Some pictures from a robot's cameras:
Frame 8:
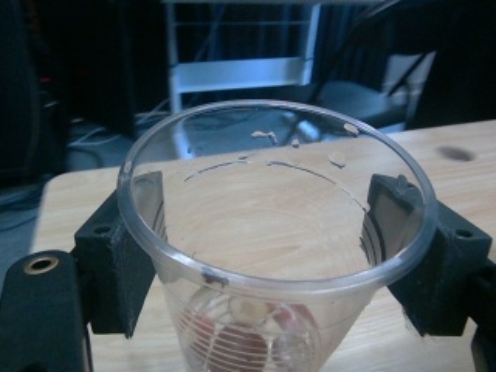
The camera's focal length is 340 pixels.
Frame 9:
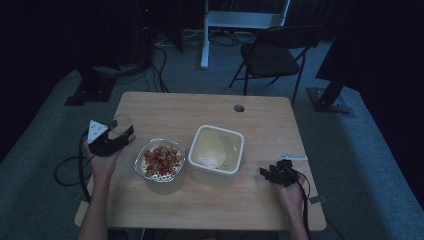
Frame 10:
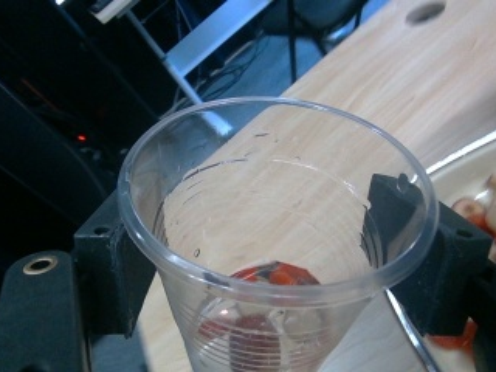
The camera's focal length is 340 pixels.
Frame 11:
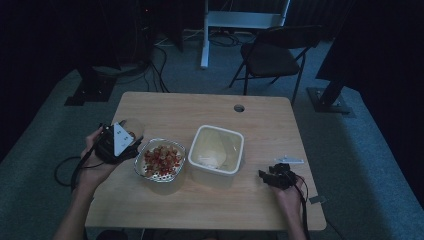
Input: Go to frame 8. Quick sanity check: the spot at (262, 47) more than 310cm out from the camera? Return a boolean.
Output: false
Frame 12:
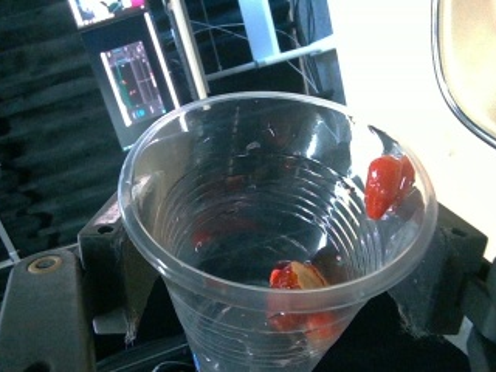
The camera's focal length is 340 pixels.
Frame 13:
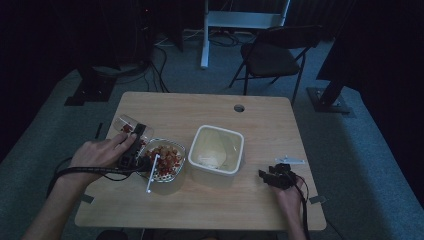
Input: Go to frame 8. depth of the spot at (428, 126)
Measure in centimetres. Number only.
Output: 159.4
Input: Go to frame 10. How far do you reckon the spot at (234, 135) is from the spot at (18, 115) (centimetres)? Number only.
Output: 128.9
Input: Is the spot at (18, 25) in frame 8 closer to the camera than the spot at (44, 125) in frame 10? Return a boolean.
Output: true
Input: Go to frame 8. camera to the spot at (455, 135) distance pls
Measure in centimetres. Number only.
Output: 56.2
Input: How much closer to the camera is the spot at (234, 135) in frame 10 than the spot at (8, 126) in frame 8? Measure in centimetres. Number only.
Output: 97.4
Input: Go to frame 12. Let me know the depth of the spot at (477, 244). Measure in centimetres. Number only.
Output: 7.7
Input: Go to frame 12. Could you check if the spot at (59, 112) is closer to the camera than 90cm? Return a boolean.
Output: false
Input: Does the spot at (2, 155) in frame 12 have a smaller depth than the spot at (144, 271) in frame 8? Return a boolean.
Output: false
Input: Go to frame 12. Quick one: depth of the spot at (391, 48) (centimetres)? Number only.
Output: 38.2
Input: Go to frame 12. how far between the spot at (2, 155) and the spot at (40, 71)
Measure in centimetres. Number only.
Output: 59.3
